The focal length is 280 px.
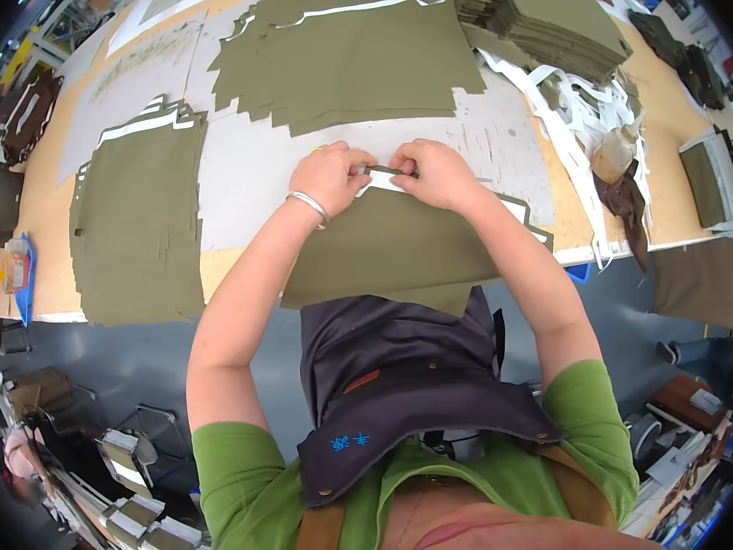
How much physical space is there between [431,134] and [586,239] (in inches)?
11.65

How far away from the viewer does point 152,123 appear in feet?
1.187

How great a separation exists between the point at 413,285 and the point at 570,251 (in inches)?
10.14

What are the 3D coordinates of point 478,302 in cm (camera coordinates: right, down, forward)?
(21.2, 5.2, 50.5)

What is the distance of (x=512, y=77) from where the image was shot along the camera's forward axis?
1.119ft

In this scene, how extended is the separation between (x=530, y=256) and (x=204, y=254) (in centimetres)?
43.1

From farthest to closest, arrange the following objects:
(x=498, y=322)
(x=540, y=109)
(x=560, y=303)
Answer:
(x=498, y=322)
(x=540, y=109)
(x=560, y=303)

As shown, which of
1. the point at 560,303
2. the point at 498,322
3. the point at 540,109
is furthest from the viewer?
the point at 498,322

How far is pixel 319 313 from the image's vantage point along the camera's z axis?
50.4cm

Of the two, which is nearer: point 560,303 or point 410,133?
point 560,303

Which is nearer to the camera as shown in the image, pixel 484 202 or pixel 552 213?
pixel 484 202

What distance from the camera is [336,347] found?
0.460 m

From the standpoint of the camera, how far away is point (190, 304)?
37.2cm

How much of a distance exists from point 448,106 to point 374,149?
0.141 meters

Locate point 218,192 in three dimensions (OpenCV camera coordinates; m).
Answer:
(-0.223, -0.125, 0.372)

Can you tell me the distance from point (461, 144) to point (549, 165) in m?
0.156

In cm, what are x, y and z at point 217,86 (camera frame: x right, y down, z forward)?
(-26.2, -33.6, 36.9)

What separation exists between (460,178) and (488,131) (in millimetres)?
157

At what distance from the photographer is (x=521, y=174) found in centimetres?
35.4

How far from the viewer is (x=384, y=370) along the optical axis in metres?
0.425

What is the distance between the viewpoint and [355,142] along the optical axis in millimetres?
368

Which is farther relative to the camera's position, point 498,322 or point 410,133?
point 498,322

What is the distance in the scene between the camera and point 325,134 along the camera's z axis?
36.8cm
